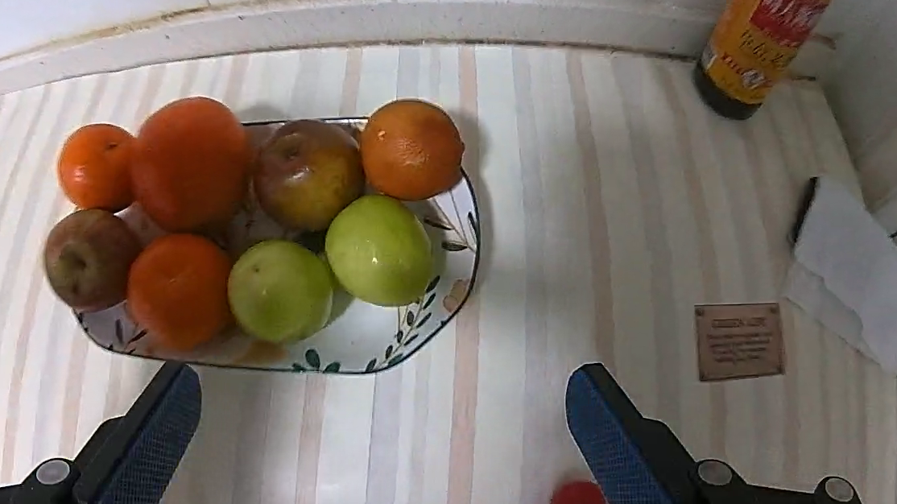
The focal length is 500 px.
Q1. If the arm carries something sideways from the brown card near 740,340 to the green apple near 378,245, which direction does it move across the picture, right or left?
A1. left

Q2. To keep a tool well away from the green apple, on which side of the brown card near 740,340 should it wait, right or left in the image?
A2. right

